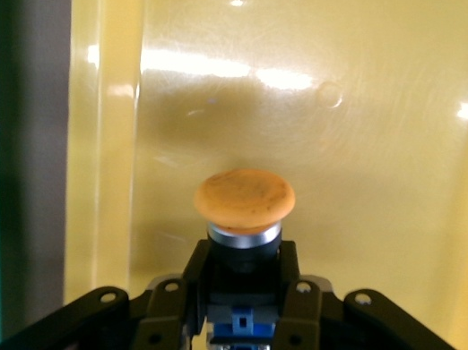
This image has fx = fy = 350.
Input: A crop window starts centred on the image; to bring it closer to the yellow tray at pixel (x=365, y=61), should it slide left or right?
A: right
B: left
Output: A: right
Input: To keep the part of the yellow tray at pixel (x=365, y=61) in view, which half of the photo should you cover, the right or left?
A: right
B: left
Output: B: left
